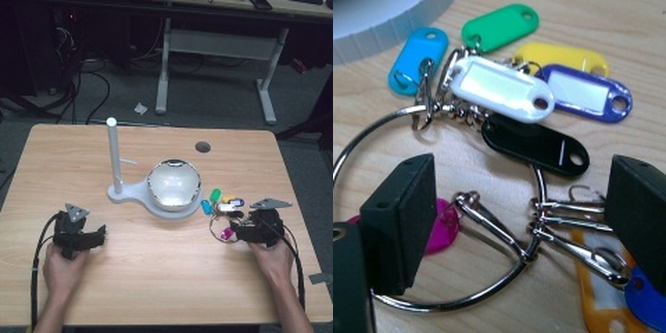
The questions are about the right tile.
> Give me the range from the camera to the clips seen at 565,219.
It's roughly 11.4 cm from the lens.
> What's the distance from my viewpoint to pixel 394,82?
That's 14.6 cm.
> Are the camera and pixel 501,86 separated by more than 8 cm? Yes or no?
yes
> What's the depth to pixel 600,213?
I'd say 11.5 cm.
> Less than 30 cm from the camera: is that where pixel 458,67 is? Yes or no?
yes
